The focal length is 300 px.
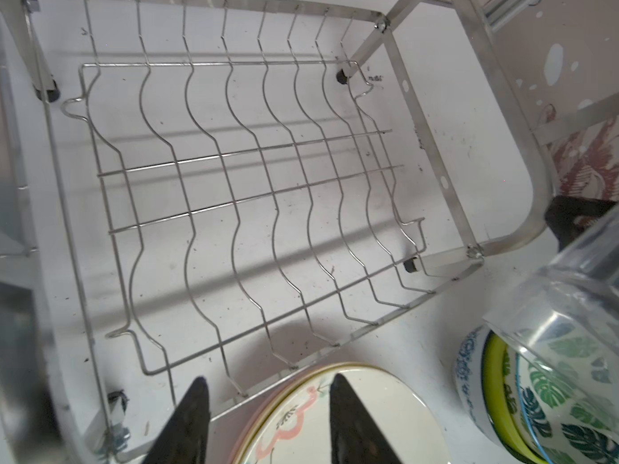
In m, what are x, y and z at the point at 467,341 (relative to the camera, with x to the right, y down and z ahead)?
(0.156, 0.103, 0.335)

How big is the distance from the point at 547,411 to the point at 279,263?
29.7 cm

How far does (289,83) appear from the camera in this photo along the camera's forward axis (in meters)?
0.324

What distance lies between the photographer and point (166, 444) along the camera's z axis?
0.215ft

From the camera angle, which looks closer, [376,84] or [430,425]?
[430,425]

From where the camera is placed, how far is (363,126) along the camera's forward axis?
369mm

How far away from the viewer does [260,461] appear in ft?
0.663

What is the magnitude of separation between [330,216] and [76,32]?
275 millimetres

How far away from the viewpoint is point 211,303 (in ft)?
0.778

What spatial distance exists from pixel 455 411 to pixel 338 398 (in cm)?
33.0

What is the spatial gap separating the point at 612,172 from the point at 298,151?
58.1 cm

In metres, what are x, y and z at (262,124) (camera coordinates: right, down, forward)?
(-0.048, -0.101, 0.292)

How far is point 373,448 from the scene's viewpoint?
0.071 m

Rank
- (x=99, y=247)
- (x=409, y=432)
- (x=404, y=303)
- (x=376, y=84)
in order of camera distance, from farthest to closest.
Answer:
(x=376, y=84) > (x=404, y=303) > (x=409, y=432) > (x=99, y=247)

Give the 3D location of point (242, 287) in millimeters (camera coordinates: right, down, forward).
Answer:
(-58, 44, 251)

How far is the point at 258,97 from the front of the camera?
0.976 feet

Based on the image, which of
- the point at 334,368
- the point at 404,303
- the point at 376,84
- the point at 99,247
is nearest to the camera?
the point at 99,247

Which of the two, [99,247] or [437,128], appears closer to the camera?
[99,247]

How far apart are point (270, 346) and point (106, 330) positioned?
0.127 metres

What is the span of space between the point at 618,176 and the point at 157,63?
0.723 metres

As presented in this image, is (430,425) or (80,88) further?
(430,425)

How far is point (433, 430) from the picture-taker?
27.4 cm

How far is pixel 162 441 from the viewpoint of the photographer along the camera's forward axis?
2.62 inches
